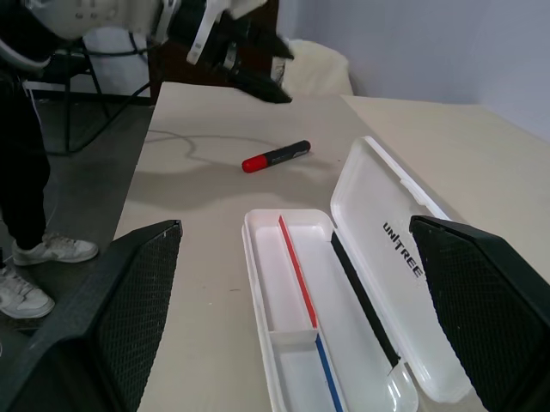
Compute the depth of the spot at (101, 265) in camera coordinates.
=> 68 millimetres
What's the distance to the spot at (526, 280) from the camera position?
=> 64 millimetres
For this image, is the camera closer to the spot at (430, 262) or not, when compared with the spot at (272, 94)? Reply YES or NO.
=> YES
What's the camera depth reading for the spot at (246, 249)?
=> 310 millimetres
